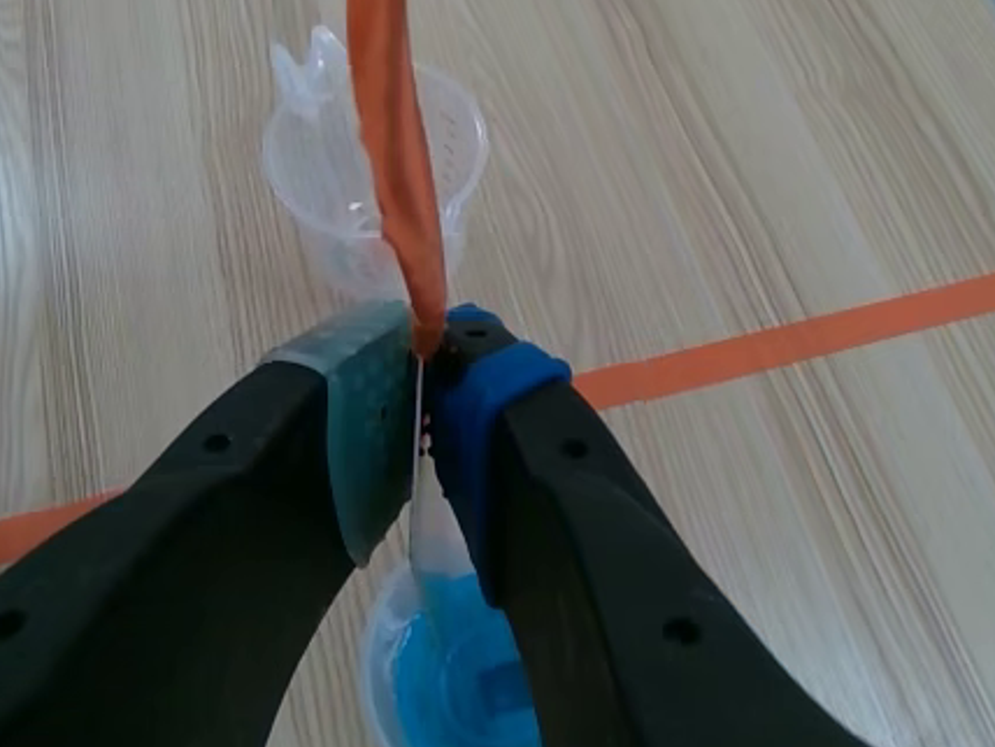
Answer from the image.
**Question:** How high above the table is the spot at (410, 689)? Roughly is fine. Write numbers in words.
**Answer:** three centimetres

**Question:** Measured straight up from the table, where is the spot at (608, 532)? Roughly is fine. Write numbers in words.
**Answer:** thirty-two centimetres

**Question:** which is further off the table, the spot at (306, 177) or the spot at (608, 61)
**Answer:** the spot at (306, 177)

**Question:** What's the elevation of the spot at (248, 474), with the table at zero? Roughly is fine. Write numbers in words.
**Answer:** thirty-two centimetres

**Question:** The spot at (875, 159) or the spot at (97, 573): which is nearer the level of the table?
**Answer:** the spot at (875, 159)

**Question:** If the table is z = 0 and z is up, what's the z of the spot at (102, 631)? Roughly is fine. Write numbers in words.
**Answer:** thirty-three centimetres

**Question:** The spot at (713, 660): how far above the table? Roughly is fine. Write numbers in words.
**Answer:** thirty-three centimetres

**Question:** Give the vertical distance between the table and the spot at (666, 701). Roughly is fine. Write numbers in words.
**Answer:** thirty-three centimetres

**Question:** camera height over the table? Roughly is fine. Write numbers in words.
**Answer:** forty centimetres

